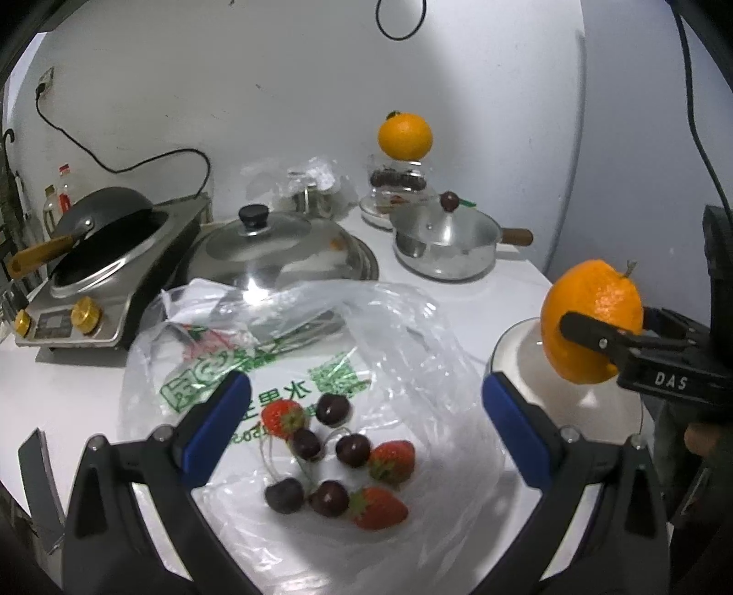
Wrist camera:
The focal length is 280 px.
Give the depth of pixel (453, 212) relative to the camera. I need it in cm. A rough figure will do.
38 centimetres
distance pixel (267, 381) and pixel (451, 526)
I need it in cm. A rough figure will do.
21 centimetres
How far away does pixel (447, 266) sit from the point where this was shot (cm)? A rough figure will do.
36 centimetres
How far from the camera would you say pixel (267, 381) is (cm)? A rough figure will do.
25 centimetres
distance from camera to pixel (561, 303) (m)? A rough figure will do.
0.16 metres
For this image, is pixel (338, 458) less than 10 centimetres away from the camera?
no
